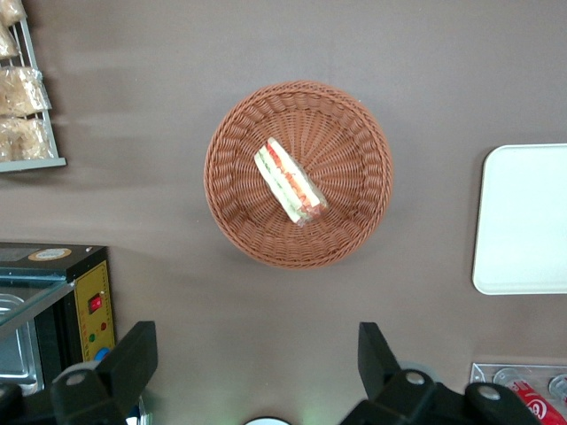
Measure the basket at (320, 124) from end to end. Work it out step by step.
Actual size: about 29.3 cm
Edges: (298, 81), (298, 268)
Size in pixels = 268 - 81 = 187 px
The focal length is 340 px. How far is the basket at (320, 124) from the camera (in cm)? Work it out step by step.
Distance = focal length * actual size / size in pixels = 340 * 29.3 / 187 = 53.3 cm
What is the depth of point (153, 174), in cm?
59.6
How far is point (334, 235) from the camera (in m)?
0.584
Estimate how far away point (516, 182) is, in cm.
57.7
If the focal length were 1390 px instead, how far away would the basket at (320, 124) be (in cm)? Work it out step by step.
Distance = focal length * actual size / size in pixels = 1390 * 29.3 / 187 = 217.8 cm
